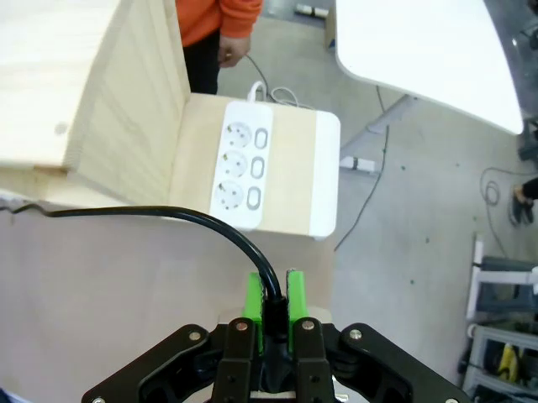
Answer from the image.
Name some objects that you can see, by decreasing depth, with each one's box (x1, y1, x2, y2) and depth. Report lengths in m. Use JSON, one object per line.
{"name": "black shoe", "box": [509, 194, 525, 226], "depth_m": 1.674}
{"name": "black shoe", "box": [523, 202, 534, 224], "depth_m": 1.667}
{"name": "white table", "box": [335, 0, 523, 157], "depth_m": 0.629}
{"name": "white table", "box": [0, 213, 334, 403], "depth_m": 0.426}
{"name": "white power strip", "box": [209, 101, 273, 230], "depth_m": 0.400}
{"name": "light wooden box", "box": [0, 0, 340, 238], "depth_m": 0.163}

